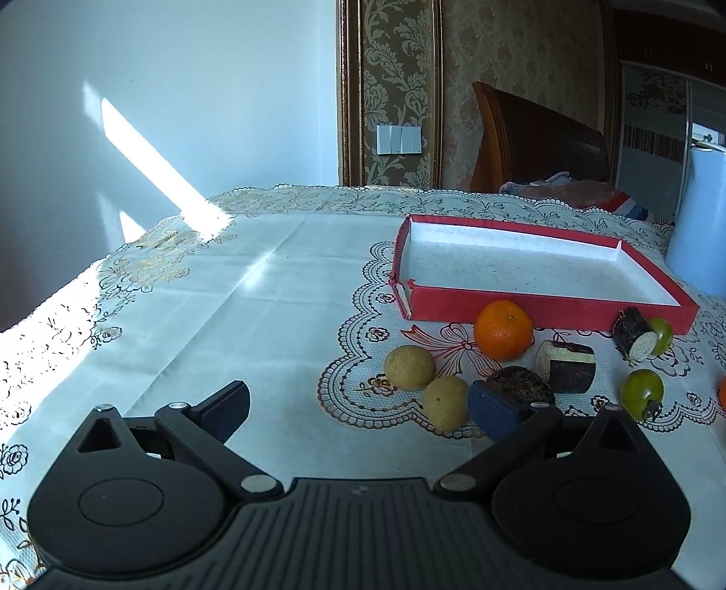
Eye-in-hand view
Query: Tracing a straight line with your finger from the tan round fruit at (409, 367) toward the green round fruit at (641, 392), do you move right or left?
Result: Right.
Query: Packing a shelf left to right in the order shown in the photo, does the tan round fruit at (409, 367) go in after or before the green round fruit at (641, 392)?
Result: Before.
